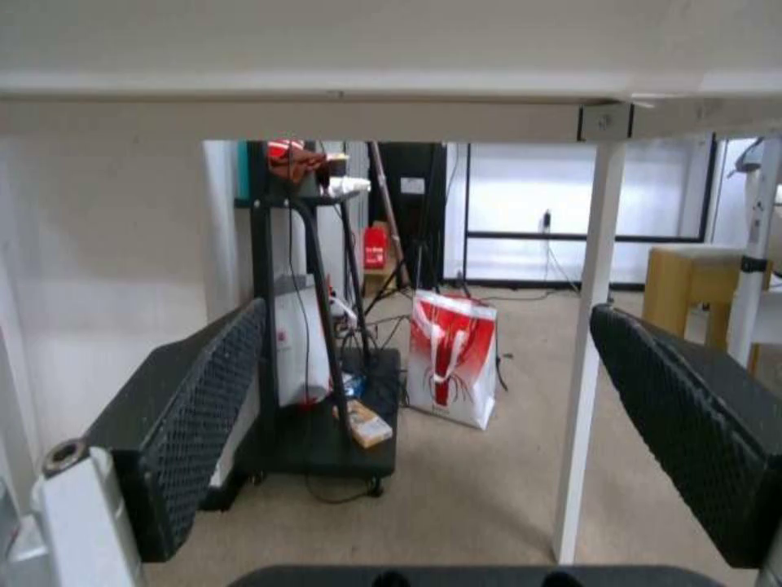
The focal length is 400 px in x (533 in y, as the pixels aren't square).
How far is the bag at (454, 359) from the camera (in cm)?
136.9
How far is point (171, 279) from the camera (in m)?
0.899
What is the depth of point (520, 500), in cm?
104.6
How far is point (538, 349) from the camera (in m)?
1.964
